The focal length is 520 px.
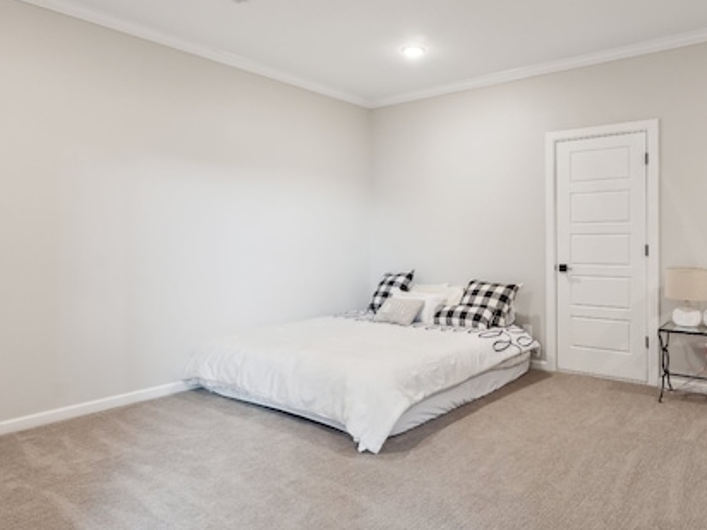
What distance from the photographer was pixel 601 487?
2406mm

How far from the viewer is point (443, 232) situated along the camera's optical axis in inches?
208

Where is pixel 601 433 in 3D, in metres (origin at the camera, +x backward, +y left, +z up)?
(-3.07, -1.53, -1.04)

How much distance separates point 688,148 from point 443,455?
2941 millimetres

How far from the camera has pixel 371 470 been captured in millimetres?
2777

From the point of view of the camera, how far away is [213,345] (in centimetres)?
421

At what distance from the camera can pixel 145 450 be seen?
3.23 m

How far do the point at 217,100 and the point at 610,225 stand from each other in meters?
3.47

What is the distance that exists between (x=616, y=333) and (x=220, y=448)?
3099mm

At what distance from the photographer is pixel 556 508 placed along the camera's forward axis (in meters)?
2.26

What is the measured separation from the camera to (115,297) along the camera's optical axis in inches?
157

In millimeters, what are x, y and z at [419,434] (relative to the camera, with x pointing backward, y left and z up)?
(-3235, -422, -1041)

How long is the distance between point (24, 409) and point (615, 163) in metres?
4.55

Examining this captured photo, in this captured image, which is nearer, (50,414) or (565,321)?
(50,414)

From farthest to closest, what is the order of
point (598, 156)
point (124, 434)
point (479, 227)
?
1. point (479, 227)
2. point (598, 156)
3. point (124, 434)

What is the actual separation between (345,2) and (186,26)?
1.30 meters

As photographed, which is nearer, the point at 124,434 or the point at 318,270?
the point at 124,434

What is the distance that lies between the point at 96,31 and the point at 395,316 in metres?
3.12

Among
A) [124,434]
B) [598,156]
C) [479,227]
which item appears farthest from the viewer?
[479,227]

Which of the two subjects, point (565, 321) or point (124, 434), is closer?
point (124, 434)

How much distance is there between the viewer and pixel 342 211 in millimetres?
5642

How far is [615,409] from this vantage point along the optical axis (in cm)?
347

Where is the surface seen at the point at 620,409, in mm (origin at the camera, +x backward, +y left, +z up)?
(-3462, -1869, -1011)
